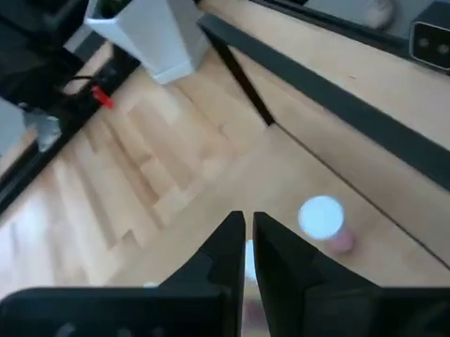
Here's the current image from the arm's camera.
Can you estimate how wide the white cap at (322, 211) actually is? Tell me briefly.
The width of the white cap at (322, 211) is 2.6 cm.

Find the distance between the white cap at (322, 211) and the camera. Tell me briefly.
From the lens, the white cap at (322, 211) is about 18.2 cm away.

